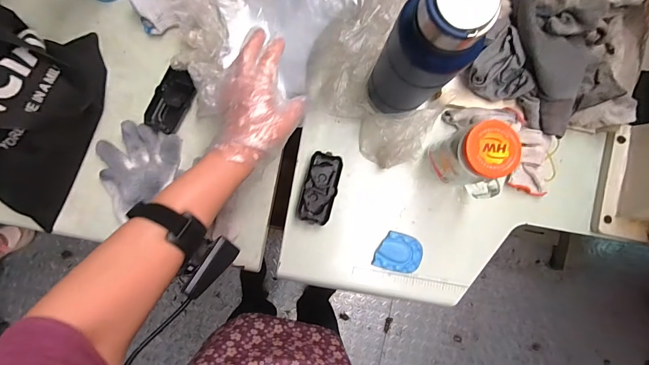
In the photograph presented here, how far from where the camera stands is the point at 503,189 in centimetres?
57.0

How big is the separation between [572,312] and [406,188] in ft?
4.268

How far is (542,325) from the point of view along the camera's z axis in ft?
4.489

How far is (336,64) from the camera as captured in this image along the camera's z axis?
1.713 feet

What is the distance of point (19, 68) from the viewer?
0.439 metres

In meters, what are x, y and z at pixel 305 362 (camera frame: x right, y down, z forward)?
(-0.036, 0.337, 0.632)

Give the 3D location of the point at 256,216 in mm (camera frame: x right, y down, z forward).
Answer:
(-112, 56, 554)

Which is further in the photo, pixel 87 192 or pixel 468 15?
pixel 87 192

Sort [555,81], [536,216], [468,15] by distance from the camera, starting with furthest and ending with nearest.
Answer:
[536,216] → [555,81] → [468,15]

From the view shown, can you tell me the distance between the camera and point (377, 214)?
0.559 meters

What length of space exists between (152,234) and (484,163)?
38.2 cm

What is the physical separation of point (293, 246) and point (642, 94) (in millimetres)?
626

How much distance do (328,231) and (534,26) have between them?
0.425 m

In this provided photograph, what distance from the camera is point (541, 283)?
138.7 cm

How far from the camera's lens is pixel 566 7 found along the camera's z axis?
1.594 ft

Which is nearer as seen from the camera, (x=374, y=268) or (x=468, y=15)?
(x=468, y=15)

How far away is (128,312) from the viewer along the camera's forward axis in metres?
0.283

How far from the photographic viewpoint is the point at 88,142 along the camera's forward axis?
1.781 ft

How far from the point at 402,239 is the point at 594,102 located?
1.189ft

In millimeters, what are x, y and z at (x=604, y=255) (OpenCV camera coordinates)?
(1144, 298, 1399)

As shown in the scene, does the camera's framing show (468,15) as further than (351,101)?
No

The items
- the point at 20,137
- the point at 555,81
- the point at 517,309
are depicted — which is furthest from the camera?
the point at 517,309

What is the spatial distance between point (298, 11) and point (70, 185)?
45.7 centimetres
